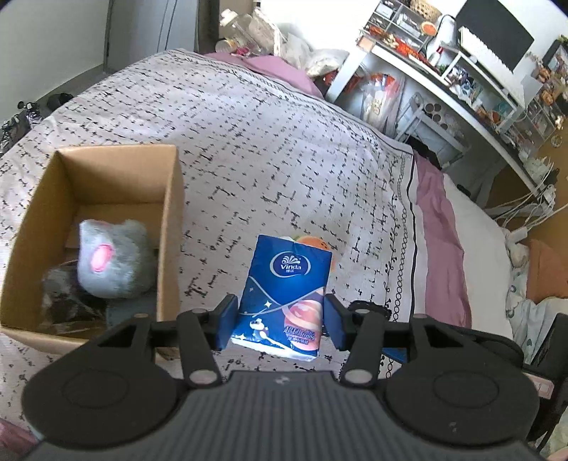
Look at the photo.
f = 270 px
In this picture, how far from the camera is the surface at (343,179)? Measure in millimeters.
463 mm.
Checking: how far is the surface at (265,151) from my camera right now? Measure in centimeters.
42.8 cm.
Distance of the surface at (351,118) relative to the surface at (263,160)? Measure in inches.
13.9 in.
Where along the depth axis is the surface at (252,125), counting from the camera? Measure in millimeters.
477 mm.
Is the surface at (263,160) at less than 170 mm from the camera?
No.
